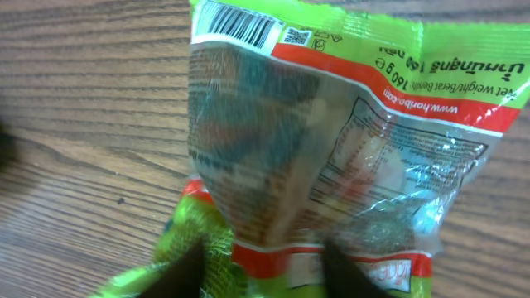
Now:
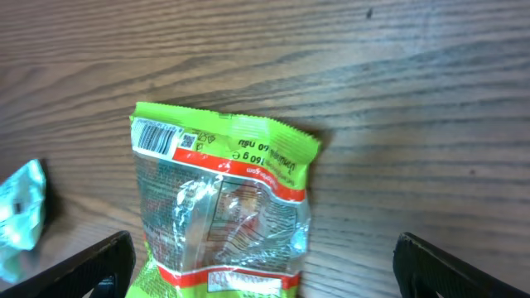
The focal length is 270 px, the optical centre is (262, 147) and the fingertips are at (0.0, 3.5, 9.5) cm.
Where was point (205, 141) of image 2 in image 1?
[329, 39]
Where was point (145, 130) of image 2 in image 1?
[222, 12]
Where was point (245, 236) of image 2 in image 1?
[363, 195]
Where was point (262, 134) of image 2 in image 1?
[412, 43]
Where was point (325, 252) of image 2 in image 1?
[461, 224]
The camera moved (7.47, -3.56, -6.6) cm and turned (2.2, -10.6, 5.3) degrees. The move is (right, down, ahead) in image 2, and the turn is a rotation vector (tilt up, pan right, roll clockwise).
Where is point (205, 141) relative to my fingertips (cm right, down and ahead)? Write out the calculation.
Same point in image 1: (329, 39)
Lens distortion: small
With the camera's turn undone = (329, 39) rotated by (-2.2, 10.6, -5.3) degrees = (373, 36)
Disparity in x = 373 - 205 = 168 px
Pixels from centre = 373 - 262 = 111 px
Depth = (focal length · move right - pixels from centre · move ahead) / disparity = (270 · 7.47 - 111 · (-6.6)) / 168 = (2016.9 - (-732.6)) / 168 = 2749.5 / 168 = 16.4 cm
Right of the camera = (x - centre x) · depth / focal length = (205 - 262) · 16.4 / 270 = -3.5 cm
Down from the camera = (y - centre y) · depth / focal length = (141 - 147) · 16.4 / 270 = -0.4 cm
From the fingertips = (right, down, depth) - fingertips = (-3.5, -0.4, 16.4) - (0.0, 3.5, 9.5) = (-3.5, -3.9, 6.9) cm
If I closed now, would that point be between the fingertips? no
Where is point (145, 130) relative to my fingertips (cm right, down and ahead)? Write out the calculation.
Same point in image 1: (222, 12)
Lens distortion: small
With the camera's turn undone = (222, 12) rotated by (-2.2, 10.6, -5.3) degrees = (261, 28)
Disparity in x = 261 - 145 = 116 px
Pixels from centre = 261 - 262 = -1 px
Depth = (focal length · move right - pixels from centre · move ahead) / disparity = (270 · 7.47 - (-1) · (-6.6)) / 116 = (2016.9 - 6.6) / 116 = 2010.3 / 116 = 17.3 cm
Right of the camera = (x - centre x) · depth / focal length = (145 - 262) · 17.3 / 270 = -7.5 cm
Down from the camera = (y - centre y) · depth / focal length = (130 - 147) · 17.3 / 270 = -1.1 cm
From the fingertips = (right, down, depth) - fingertips = (-7.5, -1.1, 17.3) - (0.0, 3.5, 9.5) = (-7.5, -4.6, 7.8) cm
If I closed now, would that point be between the fingertips? no
